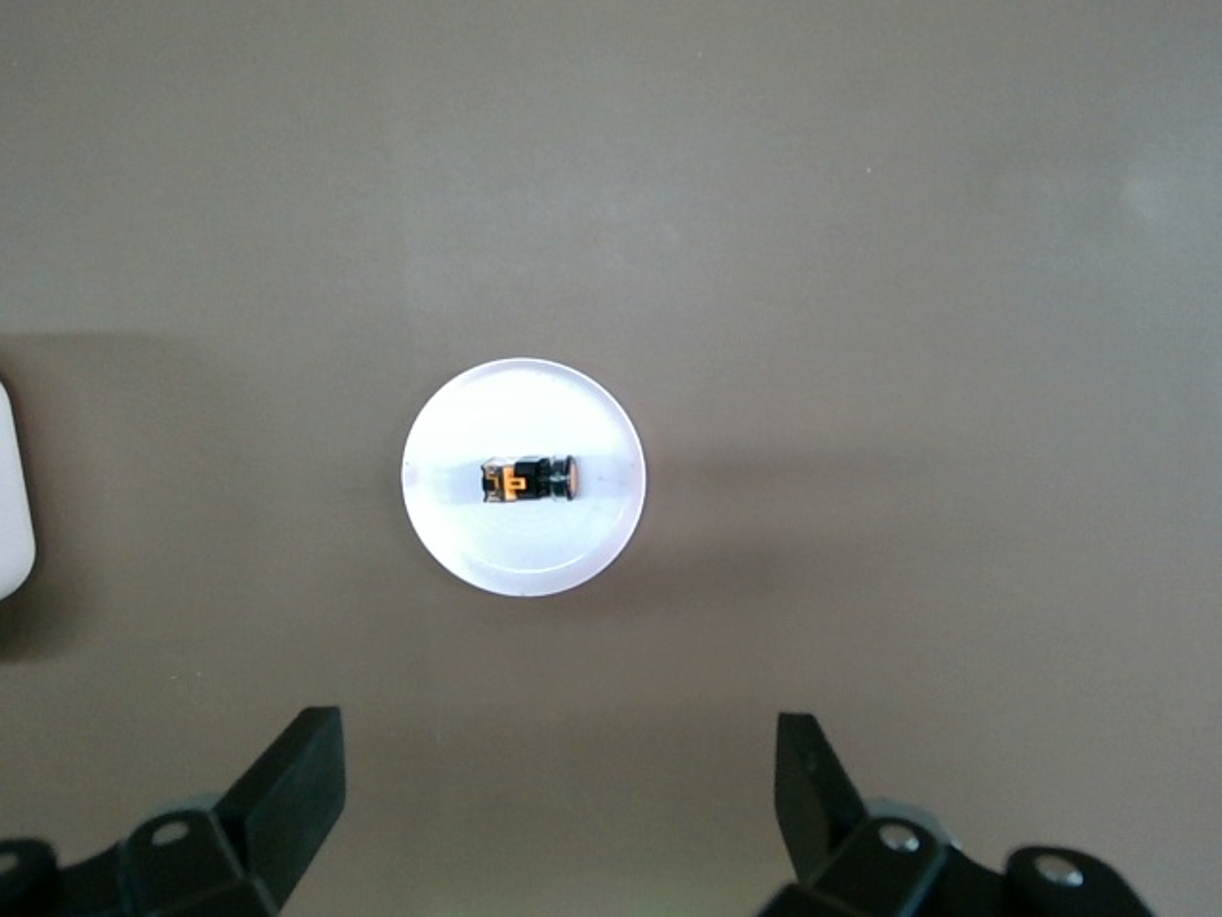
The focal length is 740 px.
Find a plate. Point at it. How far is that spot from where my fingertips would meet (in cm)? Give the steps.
Where the fingertips would meet: pixel (567, 731), depth: about 16.4 cm
Plate: pixel (510, 409), depth: about 57.0 cm
Ahead = object depth - fingertip depth = 57.0 - 16.4 = 40.6 cm
Right of the fingertips: about -7.0 cm
Down from the fingertips: about -10.0 cm
Total distance = sqrt(ahead^2 + right^2 + down^2) = sqrt(40.6^2 + (-7.0)^2 + (-10.0)^2) = 42.4 cm
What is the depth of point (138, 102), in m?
0.53
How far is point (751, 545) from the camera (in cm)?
59.4
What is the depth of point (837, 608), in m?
0.60
